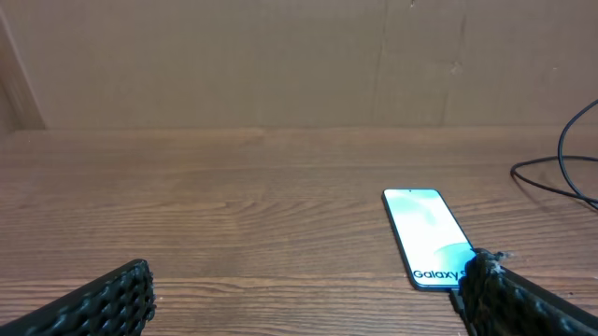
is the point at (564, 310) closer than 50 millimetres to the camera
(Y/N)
N
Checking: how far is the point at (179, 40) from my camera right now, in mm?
Somewhere near 545 millimetres.
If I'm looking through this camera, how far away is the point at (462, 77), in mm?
That's 584 millimetres.
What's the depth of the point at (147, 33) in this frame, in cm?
About 53.8 centimetres.
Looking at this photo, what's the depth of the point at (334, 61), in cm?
Roughly 56.6 centimetres.
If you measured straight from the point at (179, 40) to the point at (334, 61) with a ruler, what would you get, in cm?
I'd say 28.3 centimetres.
